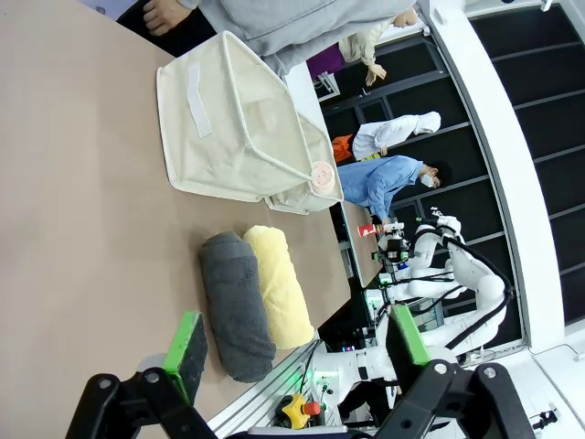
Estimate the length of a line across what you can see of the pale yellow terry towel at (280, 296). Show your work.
Physical span ~ 21.9 cm
Edges: (259, 225), (296, 346)
Apparent span = sqrt((296 - 259)**2 + (346 - 225)**2) = 127 px
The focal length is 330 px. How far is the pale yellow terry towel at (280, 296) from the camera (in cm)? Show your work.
Distance from the camera = focal length * physical span / apparent span = 330 * 21.9 / 127 = 56.9 cm
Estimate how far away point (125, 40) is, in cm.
41.1
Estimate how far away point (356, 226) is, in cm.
228.4
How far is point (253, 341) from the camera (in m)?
0.42
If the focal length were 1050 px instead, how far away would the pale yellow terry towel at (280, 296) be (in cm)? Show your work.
Distance from the camera = focal length * physical span / apparent span = 1050 * 21.9 / 127 = 181.1 cm
